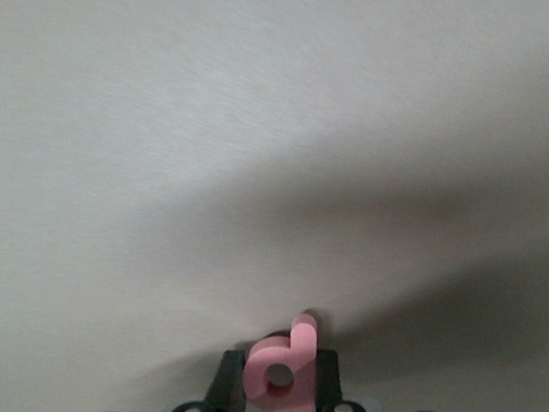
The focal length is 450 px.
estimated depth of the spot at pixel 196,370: 0.17 m.
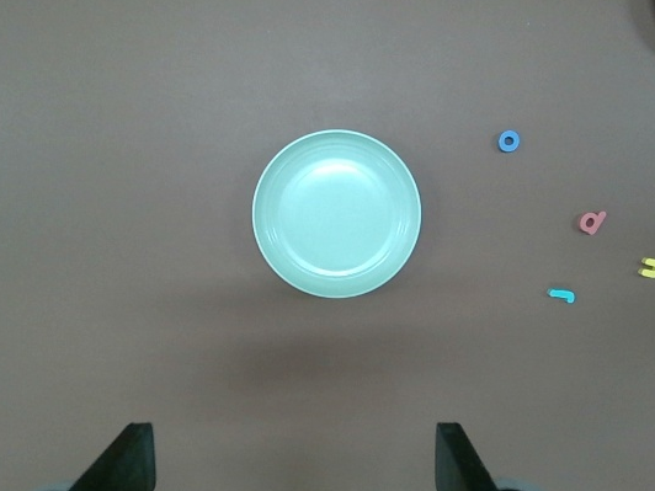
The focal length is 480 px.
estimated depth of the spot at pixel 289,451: 0.63 m.
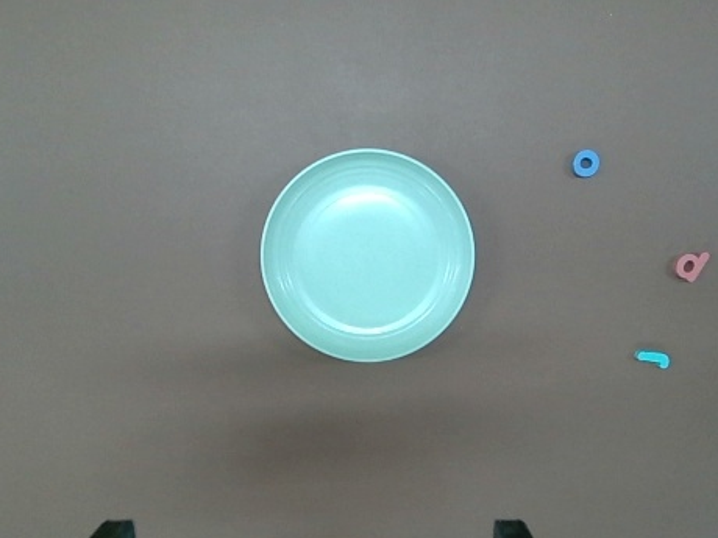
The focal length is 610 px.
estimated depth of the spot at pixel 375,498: 0.61 m.
